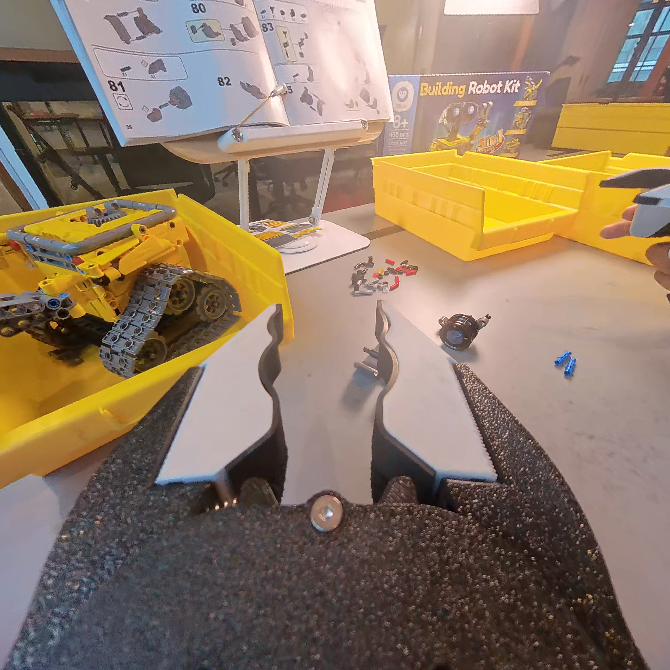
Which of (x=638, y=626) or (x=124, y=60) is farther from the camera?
(x=124, y=60)

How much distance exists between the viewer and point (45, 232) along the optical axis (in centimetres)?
21.0

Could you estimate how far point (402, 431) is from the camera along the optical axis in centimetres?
7.2

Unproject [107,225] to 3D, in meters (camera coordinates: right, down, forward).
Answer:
(-0.176, -0.085, 0.218)

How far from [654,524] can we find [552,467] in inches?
7.32

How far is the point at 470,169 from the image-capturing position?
1.888ft

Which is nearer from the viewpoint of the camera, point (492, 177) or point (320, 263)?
point (320, 263)

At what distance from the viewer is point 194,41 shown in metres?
0.267

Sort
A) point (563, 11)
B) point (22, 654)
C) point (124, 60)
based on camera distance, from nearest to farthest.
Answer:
point (22, 654) < point (124, 60) < point (563, 11)

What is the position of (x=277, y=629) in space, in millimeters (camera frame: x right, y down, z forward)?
(-8, 41, 39)

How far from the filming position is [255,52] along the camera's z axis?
296mm

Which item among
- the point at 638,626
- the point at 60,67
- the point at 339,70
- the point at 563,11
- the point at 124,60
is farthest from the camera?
the point at 60,67

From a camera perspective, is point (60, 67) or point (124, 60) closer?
point (124, 60)

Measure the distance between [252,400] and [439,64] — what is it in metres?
0.754

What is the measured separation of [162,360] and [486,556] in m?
0.272

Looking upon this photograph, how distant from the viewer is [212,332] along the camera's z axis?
295 mm

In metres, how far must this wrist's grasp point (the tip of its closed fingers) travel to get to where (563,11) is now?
0.800

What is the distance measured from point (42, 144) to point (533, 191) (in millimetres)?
2538

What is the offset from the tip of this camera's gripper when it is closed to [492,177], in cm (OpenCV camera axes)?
(30.4, -28.8, 38.8)

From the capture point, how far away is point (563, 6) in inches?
20.12

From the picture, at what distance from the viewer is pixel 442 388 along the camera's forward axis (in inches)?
3.33

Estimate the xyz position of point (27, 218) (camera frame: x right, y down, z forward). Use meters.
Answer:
(-0.333, -0.126, 0.304)

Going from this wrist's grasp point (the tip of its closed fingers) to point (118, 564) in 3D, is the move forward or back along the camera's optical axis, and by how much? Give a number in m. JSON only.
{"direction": "back", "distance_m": 0.104}

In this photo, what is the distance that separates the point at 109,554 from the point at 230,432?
2.9cm

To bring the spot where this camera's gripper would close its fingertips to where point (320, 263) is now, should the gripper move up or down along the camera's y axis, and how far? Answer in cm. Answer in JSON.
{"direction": "up", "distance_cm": 9.5}

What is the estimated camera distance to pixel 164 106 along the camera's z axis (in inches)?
10.44

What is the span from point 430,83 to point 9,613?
0.803m
